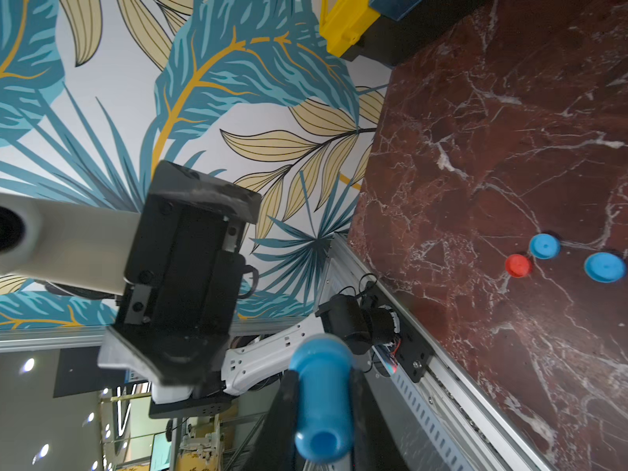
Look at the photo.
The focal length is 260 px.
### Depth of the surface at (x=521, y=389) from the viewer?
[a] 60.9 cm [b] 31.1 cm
[b] 31.1 cm

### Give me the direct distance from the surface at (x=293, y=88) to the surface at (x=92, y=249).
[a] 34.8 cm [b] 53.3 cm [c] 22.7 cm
[b] 53.3 cm

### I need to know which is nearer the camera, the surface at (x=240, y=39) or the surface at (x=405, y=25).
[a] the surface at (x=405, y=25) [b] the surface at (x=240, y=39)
[a] the surface at (x=405, y=25)

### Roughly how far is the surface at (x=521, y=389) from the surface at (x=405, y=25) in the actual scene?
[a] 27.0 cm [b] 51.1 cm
[b] 51.1 cm

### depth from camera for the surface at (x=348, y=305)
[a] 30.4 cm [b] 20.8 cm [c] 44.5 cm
[c] 44.5 cm

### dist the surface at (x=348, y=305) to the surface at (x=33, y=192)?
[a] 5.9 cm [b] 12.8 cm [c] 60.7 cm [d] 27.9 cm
[c] 60.7 cm

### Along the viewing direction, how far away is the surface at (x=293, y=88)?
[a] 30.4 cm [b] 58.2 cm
[b] 58.2 cm

